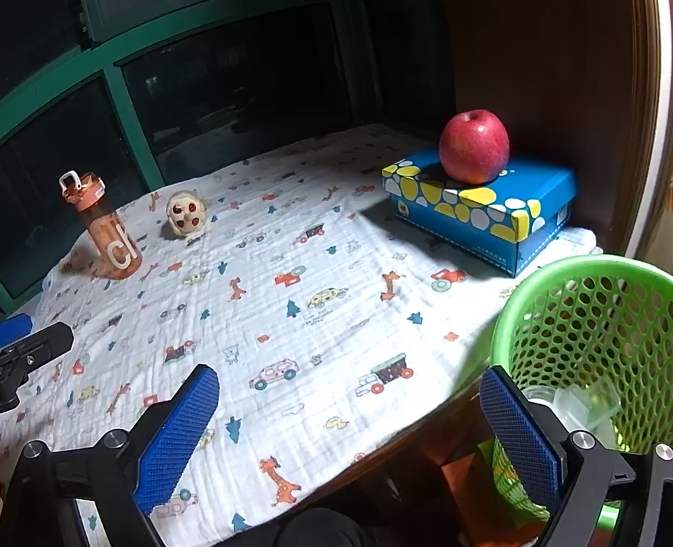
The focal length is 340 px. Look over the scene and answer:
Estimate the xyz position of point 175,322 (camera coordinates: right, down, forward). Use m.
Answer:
(-0.227, 0.069, 0.431)

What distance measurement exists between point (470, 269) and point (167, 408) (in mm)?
357

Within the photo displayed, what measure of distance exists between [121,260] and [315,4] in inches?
30.68

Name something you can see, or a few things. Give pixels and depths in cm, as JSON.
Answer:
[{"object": "apple", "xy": [475, 147], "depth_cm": 31.9}]

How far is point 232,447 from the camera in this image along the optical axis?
26.8 centimetres

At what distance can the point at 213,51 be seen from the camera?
2.113 ft

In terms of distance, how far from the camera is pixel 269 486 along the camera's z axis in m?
0.233

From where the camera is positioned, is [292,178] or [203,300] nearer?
[203,300]

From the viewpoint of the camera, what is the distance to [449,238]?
0.413 metres

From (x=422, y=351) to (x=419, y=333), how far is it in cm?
2.3

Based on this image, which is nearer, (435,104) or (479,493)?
(479,493)

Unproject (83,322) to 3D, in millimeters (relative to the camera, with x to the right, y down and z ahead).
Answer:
(-471, 89, 489)

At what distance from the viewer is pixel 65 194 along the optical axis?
0.442 metres

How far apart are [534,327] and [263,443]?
0.950 feet

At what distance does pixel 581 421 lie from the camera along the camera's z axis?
316 mm

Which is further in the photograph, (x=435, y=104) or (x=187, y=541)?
(x=435, y=104)

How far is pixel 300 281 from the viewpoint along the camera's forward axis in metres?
0.439

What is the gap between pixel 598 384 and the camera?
0.323 metres
